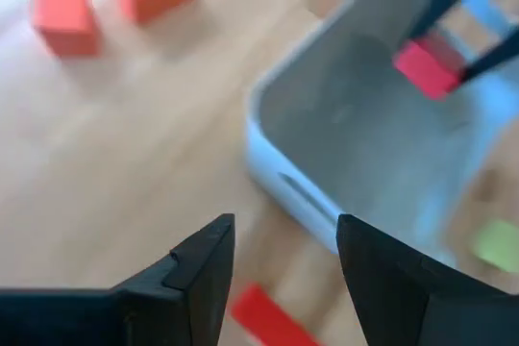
- Is the small red cube seen at (429, 61) over to the right of my hand? Yes or no?
= Yes
- Which direction, right or left, would a robot push the orange-red block seen at (63, 17) to get it to the small red cube seen at (429, 61)?
= right
- Would advancing the gripper 85 mm along its pointing direction carry the fingertips beyond the point level with the orange-red block seen at (63, 17)? Yes or no?
= No
